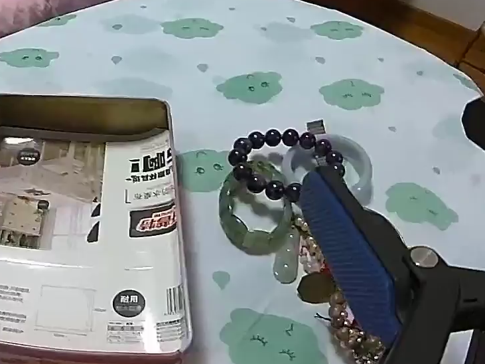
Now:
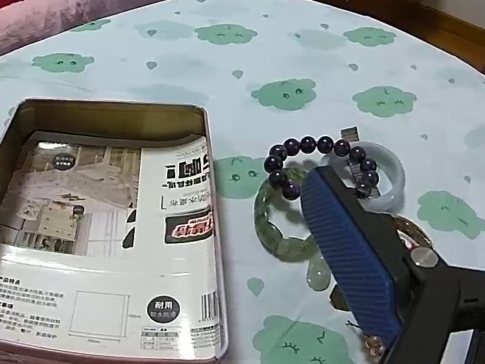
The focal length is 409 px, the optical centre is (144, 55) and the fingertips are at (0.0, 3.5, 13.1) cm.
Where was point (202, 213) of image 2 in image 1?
[165, 207]
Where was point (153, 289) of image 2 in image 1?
[118, 283]
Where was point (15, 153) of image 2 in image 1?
out of view
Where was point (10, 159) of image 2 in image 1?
out of view
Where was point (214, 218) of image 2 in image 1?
[177, 212]
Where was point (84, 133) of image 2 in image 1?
[48, 127]
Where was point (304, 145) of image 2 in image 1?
[269, 137]
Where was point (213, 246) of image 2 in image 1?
[177, 239]
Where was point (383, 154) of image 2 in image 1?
[349, 146]
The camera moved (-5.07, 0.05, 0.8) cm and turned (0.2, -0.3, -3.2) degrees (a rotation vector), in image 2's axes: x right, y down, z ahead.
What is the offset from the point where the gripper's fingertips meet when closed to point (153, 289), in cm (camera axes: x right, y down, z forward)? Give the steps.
In image 1: (118, 283)
Lens distortion: too large to triangulate
Depth by eye ≈ 21.7 cm
Right of the camera ≈ 0.5 cm
Down from the camera ≈ 14.1 cm
Offset = (right, down, depth) - fingertips = (0.5, 14.1, 21.7) - (0.0, 3.5, 13.1) = (0.5, 10.6, 8.6) cm
Is that point where the fingertips would close? no
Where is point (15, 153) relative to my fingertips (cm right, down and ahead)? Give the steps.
In image 1: out of view, so can't triangulate
Depth by eye ≈ 30.2 cm
Right of the camera ≈ -10.1 cm
Down from the camera ≈ 7.6 cm
Offset = (right, down, depth) - fingertips = (-10.1, 7.6, 30.2) - (0.0, 3.5, 13.1) = (-10.1, 4.1, 17.1) cm
Is that point where the fingertips would close? no
